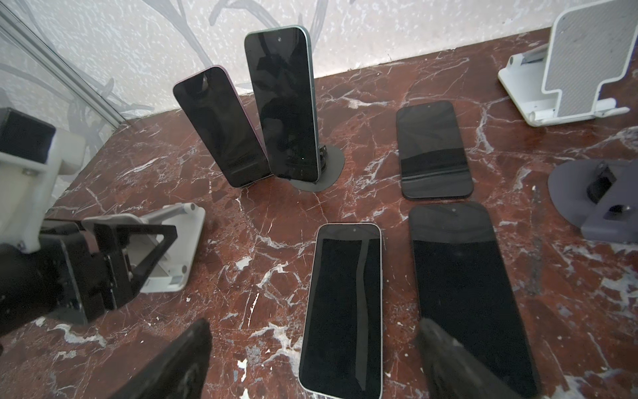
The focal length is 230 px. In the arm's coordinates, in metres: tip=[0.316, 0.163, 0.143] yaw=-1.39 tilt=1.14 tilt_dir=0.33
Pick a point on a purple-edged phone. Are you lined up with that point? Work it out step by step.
Purple-edged phone: pixel (221, 127)
Going straight down, the gripper lands at: (355, 356)
Gap right in the picture ≈ -0.134 m
Gap up in the picture ≈ 0.237 m
Picture right, in the arm's axes = (cos(yaw), sin(yaw)) = (cos(-1.39), sin(-1.39)) = (0.180, -0.984)
Picture up, in the arm's axes = (-sin(yaw), cos(yaw)) = (0.984, 0.180)
Move = gap right × picture right + gap up × picture up = -0.134 × (0.180, -0.984) + 0.237 × (0.984, 0.180) = (0.209, 0.175) m
Target = tip + move = (0.316, 0.163) + (0.209, 0.175) = (0.525, 0.338) m
Length of the move = √(0.209² + 0.175²) = 0.273 m
Lined up (within 0.02 m)? 0.273 ≥ 0.02, so no
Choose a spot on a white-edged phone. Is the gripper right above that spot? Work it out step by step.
White-edged phone: pixel (345, 303)
Going straight down, the gripper lands at: (355, 356)
Gap right in the picture ≈ -0.004 m
Gap up in the picture ≈ 0.040 m
Picture right, in the arm's axes = (cos(yaw), sin(yaw)) = (cos(-1.39), sin(-1.39)) = (0.180, -0.984)
Picture up, in the arm's axes = (-sin(yaw), cos(yaw)) = (0.984, 0.180)
Move = gap right × picture right + gap up × picture up = -0.004 × (0.180, -0.984) + 0.040 × (0.984, 0.180) = (0.039, 0.011) m
Target = tip + move = (0.316, 0.163) + (0.039, 0.011) = (0.355, 0.174) m
Length of the move = √(0.039² + 0.011²) = 0.041 m
Lined up (within 0.02 m)? 0.041 ≥ 0.02, so no
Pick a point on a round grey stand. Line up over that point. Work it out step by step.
Round grey stand: pixel (328, 165)
Going straight down, the gripper lands at: (355, 356)
Gap right in the picture ≈ -0.011 m
Gap up in the picture ≈ 0.218 m
Picture right, in the arm's axes = (cos(yaw), sin(yaw)) = (cos(-1.39), sin(-1.39)) = (0.180, -0.984)
Picture up, in the arm's axes = (-sin(yaw), cos(yaw)) = (0.984, 0.180)
Move = gap right × picture right + gap up × picture up = -0.011 × (0.180, -0.984) + 0.218 × (0.984, 0.180) = (0.213, 0.050) m
Target = tip + move = (0.316, 0.163) + (0.213, 0.050) = (0.529, 0.213) m
Length of the move = √(0.213² + 0.050²) = 0.219 m
Lined up to begin with (within 0.02 m)? 0.219 ≥ 0.02, so no
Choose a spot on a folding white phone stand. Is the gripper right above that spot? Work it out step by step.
Folding white phone stand: pixel (181, 248)
Going straight down, the gripper lands at: (355, 356)
Gap right in the picture ≈ -0.212 m
Gap up in the picture ≈ 0.118 m
Picture right, in the arm's axes = (cos(yaw), sin(yaw)) = (cos(-1.39), sin(-1.39)) = (0.180, -0.984)
Picture up, in the arm's axes = (-sin(yaw), cos(yaw)) = (0.984, 0.180)
Move = gap right × picture right + gap up × picture up = -0.212 × (0.180, -0.984) + 0.118 × (0.984, 0.180) = (0.078, 0.230) m
Target = tip + move = (0.316, 0.163) + (0.078, 0.230) = (0.394, 0.393) m
Length of the move = √(0.078² + 0.230²) = 0.243 m
Lined up (within 0.02 m)? 0.243 ≥ 0.02, so no
